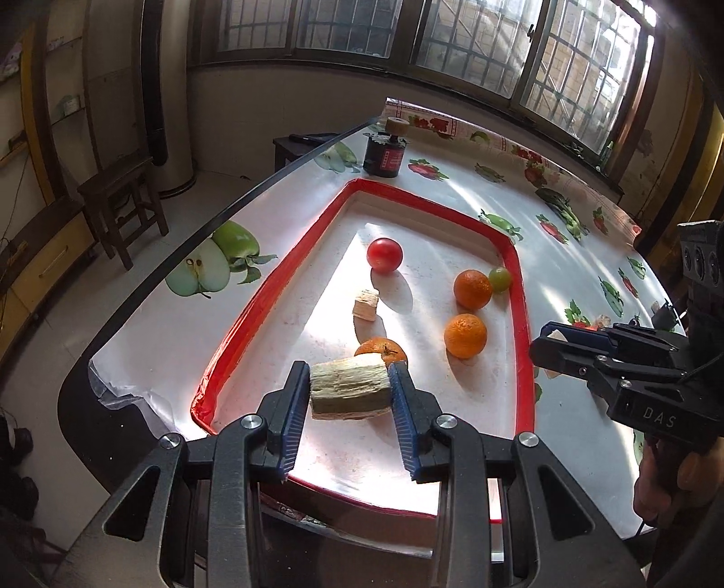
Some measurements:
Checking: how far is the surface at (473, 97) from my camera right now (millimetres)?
1022 mm
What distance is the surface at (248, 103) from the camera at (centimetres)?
132.8 cm
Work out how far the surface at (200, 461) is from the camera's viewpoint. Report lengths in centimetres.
6.3 cm
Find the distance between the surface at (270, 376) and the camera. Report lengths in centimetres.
17.3 cm
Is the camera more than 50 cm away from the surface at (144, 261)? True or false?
true
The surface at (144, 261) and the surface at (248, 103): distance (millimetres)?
1111 mm
